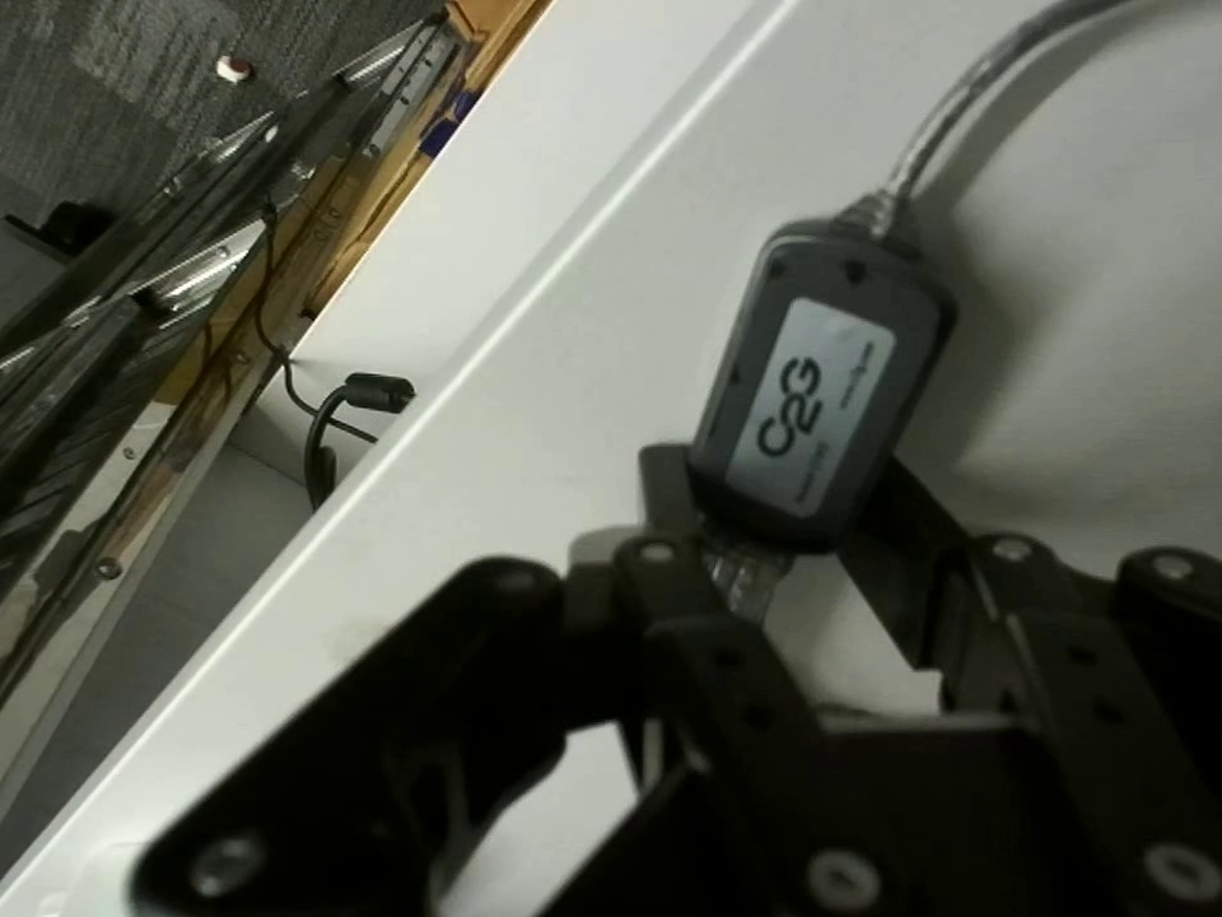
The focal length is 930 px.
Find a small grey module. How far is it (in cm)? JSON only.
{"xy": [830, 358], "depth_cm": 14.3}
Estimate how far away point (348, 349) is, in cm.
55.7
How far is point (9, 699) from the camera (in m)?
0.354
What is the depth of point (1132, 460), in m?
0.181
